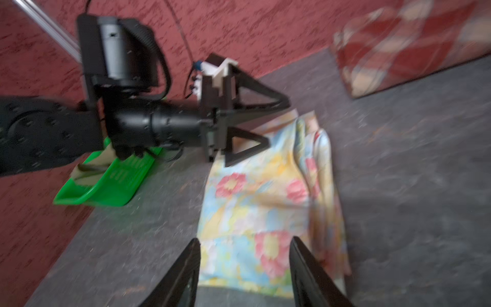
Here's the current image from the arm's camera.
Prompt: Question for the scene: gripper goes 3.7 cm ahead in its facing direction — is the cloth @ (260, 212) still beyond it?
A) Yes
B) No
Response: A) Yes

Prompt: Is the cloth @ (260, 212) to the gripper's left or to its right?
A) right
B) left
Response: A) right

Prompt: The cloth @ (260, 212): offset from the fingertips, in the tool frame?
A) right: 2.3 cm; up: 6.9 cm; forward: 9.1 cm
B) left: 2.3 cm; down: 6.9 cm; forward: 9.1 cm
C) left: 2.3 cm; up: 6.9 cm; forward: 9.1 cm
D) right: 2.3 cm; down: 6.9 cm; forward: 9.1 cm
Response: D) right: 2.3 cm; down: 6.9 cm; forward: 9.1 cm

